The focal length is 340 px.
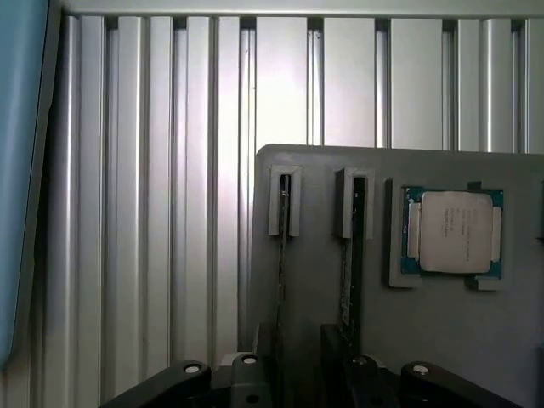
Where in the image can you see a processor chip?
(450, 232)

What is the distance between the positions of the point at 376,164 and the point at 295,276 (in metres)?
0.077

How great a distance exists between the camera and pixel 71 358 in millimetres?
194

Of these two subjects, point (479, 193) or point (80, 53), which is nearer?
point (479, 193)

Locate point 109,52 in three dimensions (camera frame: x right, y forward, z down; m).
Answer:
(-0.098, 0.200, -0.094)

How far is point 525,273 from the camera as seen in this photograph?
7.31 inches

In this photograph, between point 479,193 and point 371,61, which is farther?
point 371,61

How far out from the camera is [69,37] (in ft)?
0.643

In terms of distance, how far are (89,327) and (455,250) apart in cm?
20.9

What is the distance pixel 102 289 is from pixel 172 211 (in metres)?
0.062

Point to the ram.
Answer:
(348, 281)

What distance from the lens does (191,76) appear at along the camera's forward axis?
0.198m

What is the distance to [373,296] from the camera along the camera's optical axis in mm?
185

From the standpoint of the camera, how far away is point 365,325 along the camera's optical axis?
18.5cm

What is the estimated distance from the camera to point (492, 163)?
0.188 meters

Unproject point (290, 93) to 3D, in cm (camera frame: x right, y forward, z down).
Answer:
(1.1, 19.7, -6.8)

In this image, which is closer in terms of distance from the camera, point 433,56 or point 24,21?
point 24,21

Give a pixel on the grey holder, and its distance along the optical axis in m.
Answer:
[442,341], 0.185 m

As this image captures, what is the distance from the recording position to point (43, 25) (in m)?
0.169

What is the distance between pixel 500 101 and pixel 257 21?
5.96 inches
